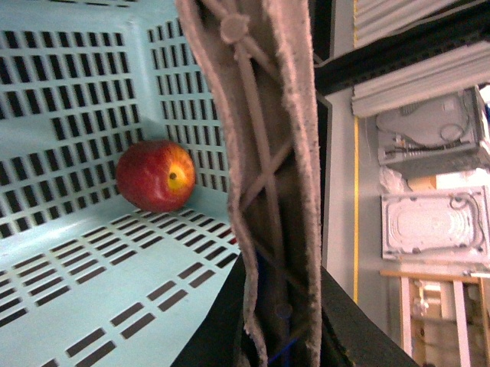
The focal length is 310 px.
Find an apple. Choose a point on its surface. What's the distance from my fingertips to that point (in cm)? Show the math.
Where the fingertips would meet: pixel (271, 251), depth ~ 10.2 cm
Apple: pixel (155, 173), depth ~ 28.8 cm
Forward = object depth - fingertip depth = 28.8 - 10.2 = 18.6 cm
Right of the fingertips ~ -9.3 cm
Down from the fingertips ~ -3.4 cm
Straight-line distance = sqrt(forward**2 + right**2 + down**2) = sqrt(18.6**2 + (-9.3)**2 + (-3.4)**2) = 21.1 cm
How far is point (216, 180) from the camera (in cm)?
31.3
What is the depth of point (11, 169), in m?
0.26
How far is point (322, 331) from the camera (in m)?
0.07
